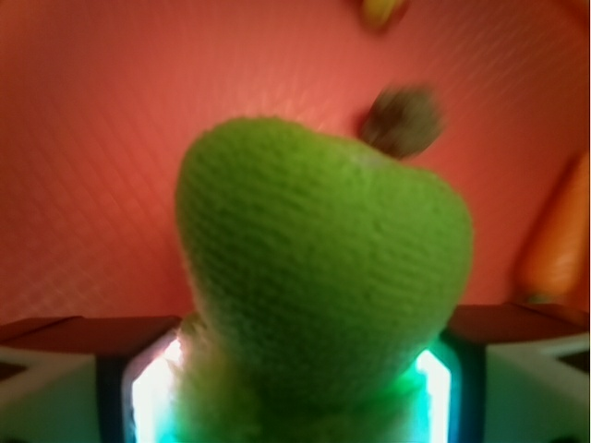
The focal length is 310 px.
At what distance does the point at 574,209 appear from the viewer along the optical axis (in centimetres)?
16.9

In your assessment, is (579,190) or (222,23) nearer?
(222,23)

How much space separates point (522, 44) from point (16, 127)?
0.268m

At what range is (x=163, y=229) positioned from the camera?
0.467 ft

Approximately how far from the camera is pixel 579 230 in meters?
0.167

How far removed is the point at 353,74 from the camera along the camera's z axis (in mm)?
145

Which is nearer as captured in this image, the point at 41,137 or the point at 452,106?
the point at 41,137

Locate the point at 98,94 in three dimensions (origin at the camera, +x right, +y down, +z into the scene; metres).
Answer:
(-0.081, -0.059, 0.130)

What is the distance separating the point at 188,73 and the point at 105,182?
0.062 metres

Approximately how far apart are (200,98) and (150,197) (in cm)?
5.1

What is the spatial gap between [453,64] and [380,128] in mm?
60

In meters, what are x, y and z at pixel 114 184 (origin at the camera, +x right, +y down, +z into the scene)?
(-0.076, -0.019, 0.136)

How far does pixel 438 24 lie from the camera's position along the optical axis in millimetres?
148

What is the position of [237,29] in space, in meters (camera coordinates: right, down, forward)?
(-0.020, -0.089, 0.134)

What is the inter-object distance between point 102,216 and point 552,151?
25.4cm

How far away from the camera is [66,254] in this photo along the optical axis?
0.451 ft

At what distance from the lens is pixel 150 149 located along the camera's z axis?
0.137m

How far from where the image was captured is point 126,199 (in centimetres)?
13.8

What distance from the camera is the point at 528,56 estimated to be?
159 millimetres

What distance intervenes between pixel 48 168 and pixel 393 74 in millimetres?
170

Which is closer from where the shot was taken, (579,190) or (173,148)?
(173,148)
